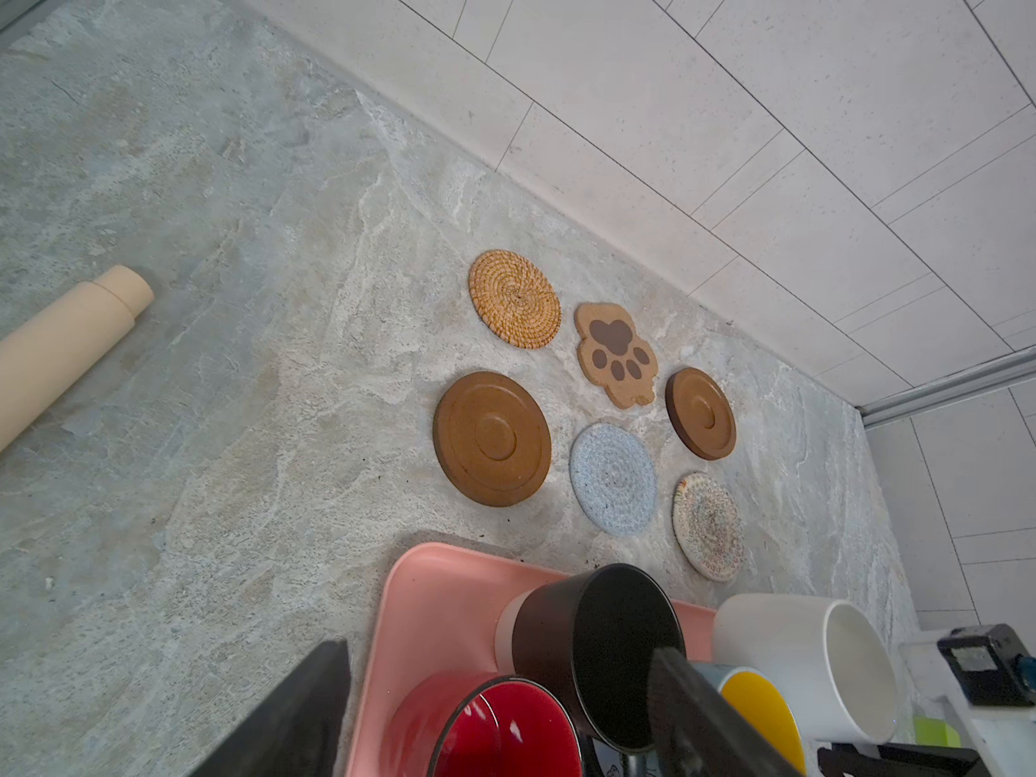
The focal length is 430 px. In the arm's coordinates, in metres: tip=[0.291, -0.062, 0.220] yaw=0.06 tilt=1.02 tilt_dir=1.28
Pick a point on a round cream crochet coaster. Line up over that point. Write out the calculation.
Round cream crochet coaster: pixel (706, 526)
Going straight down, the gripper lands at: (321, 657)
Error right in the image ≈ 0.369 m
Error up in the image ≈ 0.108 m
Image right, in the arm's axes = (cos(yaw), sin(yaw)) = (cos(0.06), sin(0.06)) = (0.998, 0.060)
Image up, in the arm's axes = (-sin(yaw), cos(yaw)) = (-0.060, 0.998)
Move = error right * image right + error up * image up = 0.369 * (0.998, 0.060) + 0.108 * (-0.060, 0.998) = (0.362, 0.130) m
Target = tip + move = (0.291, -0.062) + (0.362, 0.130) = (0.653, 0.068) m
Distance to move = sqrt(0.362^2 + 0.130^2) = 0.385 m
Lined up already (within 0.02 m)? 0.385 >= 0.02, so no
